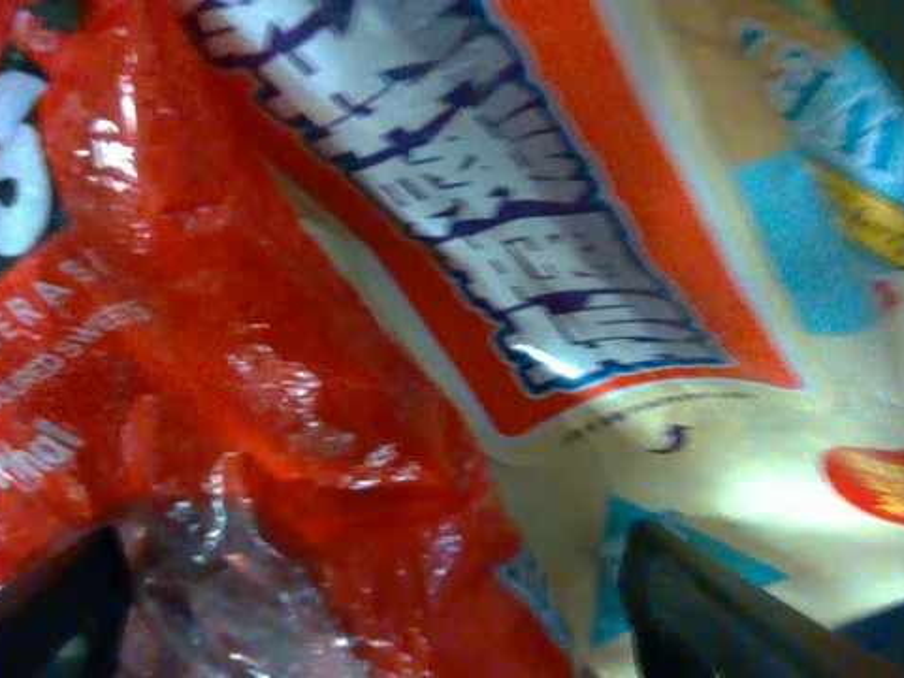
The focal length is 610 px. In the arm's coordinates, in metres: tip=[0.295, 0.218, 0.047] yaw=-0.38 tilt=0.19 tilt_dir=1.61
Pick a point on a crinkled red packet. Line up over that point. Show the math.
Crinkled red packet: pixel (153, 283)
Going straight down, the gripper lands at: (373, 556)
Error right in the picture ≈ -0.026 m
Error up in the picture ≈ 0.044 m
Picture right, in the arm's axes = (cos(yaw), sin(yaw)) = (cos(-0.38), sin(-0.38)) = (0.929, -0.371)
Picture up, in the arm's axes = (-sin(yaw), cos(yaw)) = (0.371, 0.929)
Move = error right * picture right + error up * picture up = -0.026 * (0.929, -0.371) + 0.044 * (0.371, 0.929) = (-0.008, 0.051) m
Target = tip + move = (0.295, 0.218) + (-0.008, 0.051) = (0.287, 0.269) m
Distance to move = sqrt((-0.008)^2 + 0.051^2) = 0.052 m
Lined up already (within 0.02 m)? 0.052 >= 0.02, so no
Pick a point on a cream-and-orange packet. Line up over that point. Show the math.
Cream-and-orange packet: pixel (680, 245)
Going straight down, the gripper lands at: (373, 556)
Error right in the picture ≈ 0.034 m
Error up in the picture ≈ 0.050 m
Picture right, in the arm's axes = (cos(yaw), sin(yaw)) = (cos(-0.38), sin(-0.38)) = (0.929, -0.371)
Picture up, in the arm's axes = (-sin(yaw), cos(yaw)) = (0.371, 0.929)
Move = error right * picture right + error up * picture up = 0.034 * (0.929, -0.371) + 0.050 * (0.371, 0.929) = (0.050, 0.034) m
Target = tip + move = (0.295, 0.218) + (0.050, 0.034) = (0.345, 0.252) m
Distance to move = sqrt(0.050^2 + 0.034^2) = 0.060 m
Lined up already (within 0.02 m)? 0.060 >= 0.02, so no
